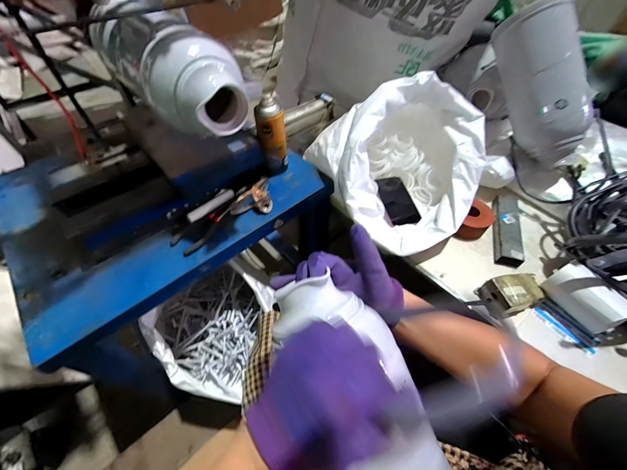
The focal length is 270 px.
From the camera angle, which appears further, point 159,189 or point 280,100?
point 280,100

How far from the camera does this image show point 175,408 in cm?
80.2

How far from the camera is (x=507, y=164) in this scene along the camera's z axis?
673 millimetres

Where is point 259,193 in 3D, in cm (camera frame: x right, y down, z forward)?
(-11.8, -9.1, 59.5)

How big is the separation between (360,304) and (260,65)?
8.885ft

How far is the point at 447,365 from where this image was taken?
36.3cm

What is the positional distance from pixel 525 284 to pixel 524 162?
1.358 feet

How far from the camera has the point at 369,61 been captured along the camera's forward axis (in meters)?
0.813

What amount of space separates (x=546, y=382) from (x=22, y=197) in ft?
3.498

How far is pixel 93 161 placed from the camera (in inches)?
28.57

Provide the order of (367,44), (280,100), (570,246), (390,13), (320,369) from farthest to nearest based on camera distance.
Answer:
(280,100)
(367,44)
(390,13)
(570,246)
(320,369)

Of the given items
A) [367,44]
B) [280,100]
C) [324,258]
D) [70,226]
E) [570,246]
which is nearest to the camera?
[324,258]

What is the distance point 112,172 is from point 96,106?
5.927 feet

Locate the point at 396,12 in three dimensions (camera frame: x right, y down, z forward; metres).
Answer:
(0.212, -0.571, 0.702)

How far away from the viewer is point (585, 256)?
0.559 m

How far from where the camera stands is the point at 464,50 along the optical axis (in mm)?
1122

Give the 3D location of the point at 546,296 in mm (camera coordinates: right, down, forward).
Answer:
(458, 120, 537)

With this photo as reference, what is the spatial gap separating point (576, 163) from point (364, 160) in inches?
19.98

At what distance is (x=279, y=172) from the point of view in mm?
692

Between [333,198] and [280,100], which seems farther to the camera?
[280,100]

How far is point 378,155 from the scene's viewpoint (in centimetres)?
70.1

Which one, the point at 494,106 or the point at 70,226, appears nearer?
the point at 70,226

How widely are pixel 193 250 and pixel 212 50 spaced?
1.150ft
